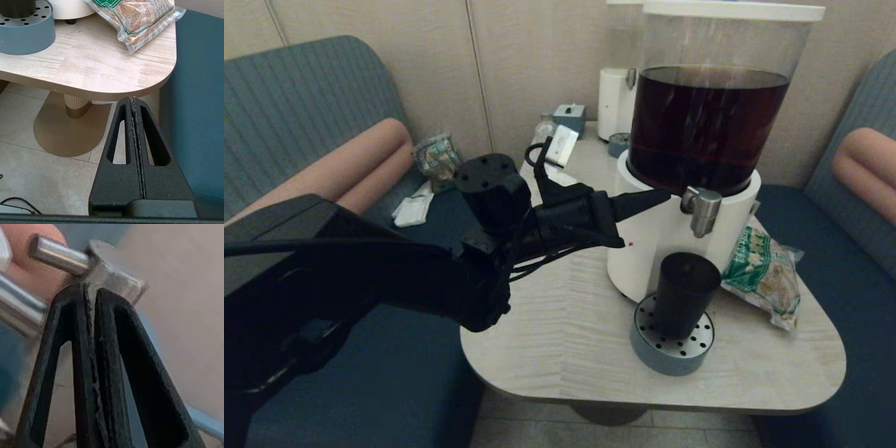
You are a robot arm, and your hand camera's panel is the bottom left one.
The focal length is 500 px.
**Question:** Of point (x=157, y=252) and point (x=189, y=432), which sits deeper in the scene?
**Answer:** point (x=157, y=252)

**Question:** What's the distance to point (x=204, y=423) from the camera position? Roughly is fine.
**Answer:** 103 cm

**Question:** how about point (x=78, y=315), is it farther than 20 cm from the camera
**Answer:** no

